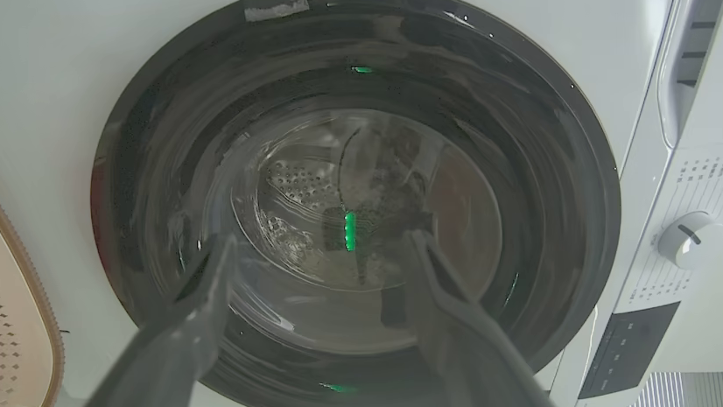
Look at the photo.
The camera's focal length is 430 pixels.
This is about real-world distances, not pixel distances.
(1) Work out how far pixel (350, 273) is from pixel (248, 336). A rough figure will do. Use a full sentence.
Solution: The 3D distance between pixel (350, 273) and pixel (248, 336) comes to 14cm.
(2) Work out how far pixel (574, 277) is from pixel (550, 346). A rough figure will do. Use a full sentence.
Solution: The 3D distance between pixel (574, 277) and pixel (550, 346) comes to 9cm.
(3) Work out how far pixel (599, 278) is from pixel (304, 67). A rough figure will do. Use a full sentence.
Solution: The 3D distance between pixel (599, 278) and pixel (304, 67) comes to 33cm.
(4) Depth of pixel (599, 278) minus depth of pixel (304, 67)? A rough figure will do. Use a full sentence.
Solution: The depth of pixel (599, 278) exceeds that of pixel (304, 67) by 9cm.
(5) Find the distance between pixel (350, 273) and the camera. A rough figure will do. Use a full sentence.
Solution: The camera is separated from pixel (350, 273) by 52cm.
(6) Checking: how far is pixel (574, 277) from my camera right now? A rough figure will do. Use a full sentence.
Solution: The distance from the camera to pixel (574, 277) is 42cm.
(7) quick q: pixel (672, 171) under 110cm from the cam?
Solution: yes
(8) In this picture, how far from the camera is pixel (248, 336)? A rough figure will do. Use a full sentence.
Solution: The z-distance from the camera to pixel (248, 336) is 49cm.
